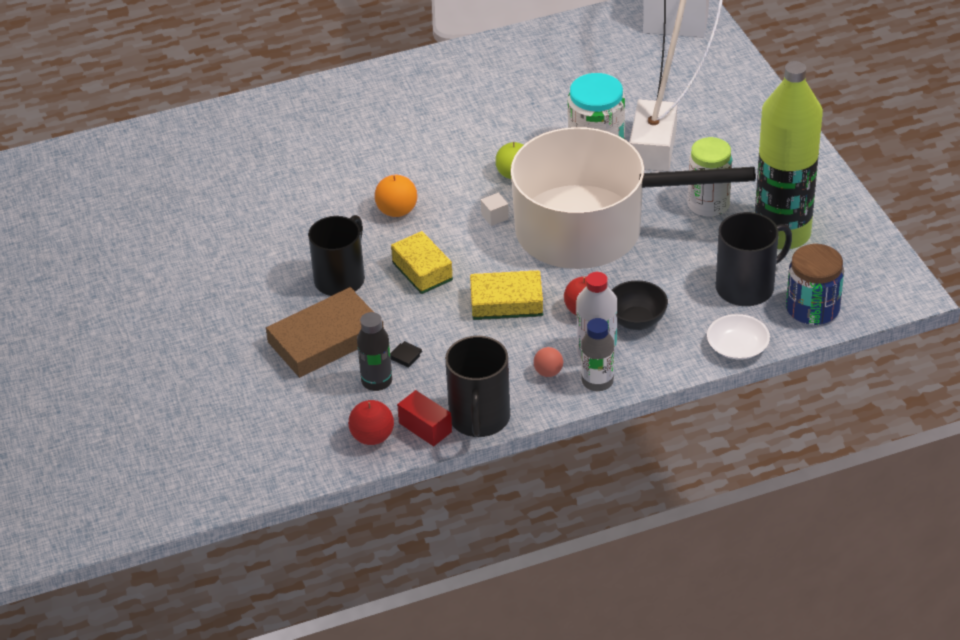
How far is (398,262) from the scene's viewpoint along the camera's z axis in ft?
10.678

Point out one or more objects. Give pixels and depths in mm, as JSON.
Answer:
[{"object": "jar", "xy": [709, 194], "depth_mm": 3292}, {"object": "plug", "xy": [405, 354], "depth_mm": 3123}]

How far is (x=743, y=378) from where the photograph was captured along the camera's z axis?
3.094 meters

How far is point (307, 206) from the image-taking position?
3383mm

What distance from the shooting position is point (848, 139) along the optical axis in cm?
490.5

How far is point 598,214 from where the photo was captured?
3.183 meters

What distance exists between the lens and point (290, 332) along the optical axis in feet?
10.277

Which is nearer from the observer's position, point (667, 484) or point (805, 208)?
point (805, 208)

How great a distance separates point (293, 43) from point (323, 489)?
2.477 m

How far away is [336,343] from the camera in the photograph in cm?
311.3

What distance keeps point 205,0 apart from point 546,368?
8.532 ft

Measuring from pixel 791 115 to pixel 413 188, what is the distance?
1.978 ft

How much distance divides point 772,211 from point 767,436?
1.104 meters

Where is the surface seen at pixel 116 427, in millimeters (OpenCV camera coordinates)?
(-514, 152, 3051)

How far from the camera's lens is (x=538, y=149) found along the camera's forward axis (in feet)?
10.890

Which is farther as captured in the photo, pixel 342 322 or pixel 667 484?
pixel 667 484

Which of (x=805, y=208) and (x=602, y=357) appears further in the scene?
(x=805, y=208)

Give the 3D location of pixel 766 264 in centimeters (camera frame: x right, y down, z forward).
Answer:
(41.7, -8.1, 313.6)
